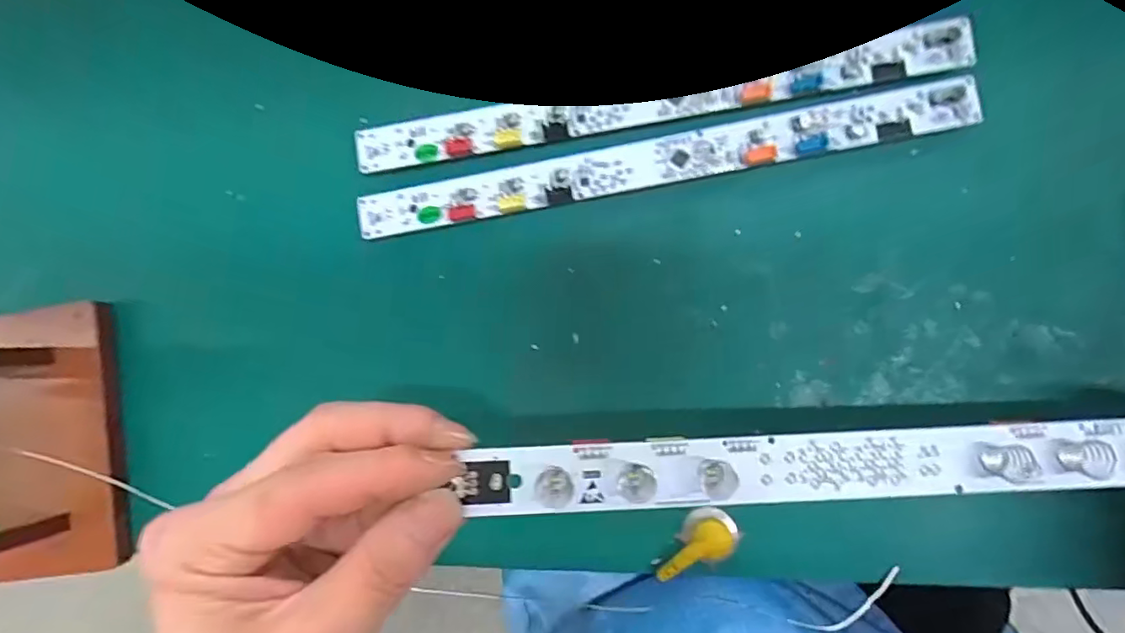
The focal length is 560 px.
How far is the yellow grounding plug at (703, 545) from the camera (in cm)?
25.5
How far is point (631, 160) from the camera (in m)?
0.26
